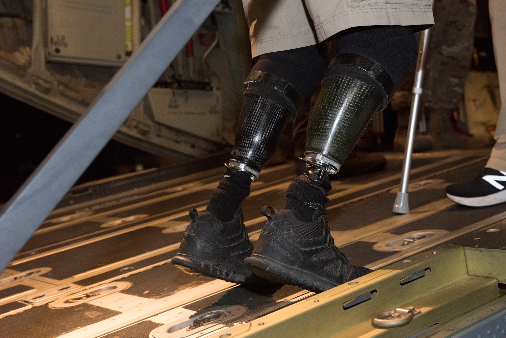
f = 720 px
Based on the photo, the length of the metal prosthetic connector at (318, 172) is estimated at 0.3 feet.
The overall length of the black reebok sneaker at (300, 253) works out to 0.9 feet.
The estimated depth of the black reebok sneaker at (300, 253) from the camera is 5.7 feet.
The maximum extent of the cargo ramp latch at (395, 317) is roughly 0.4 feet.
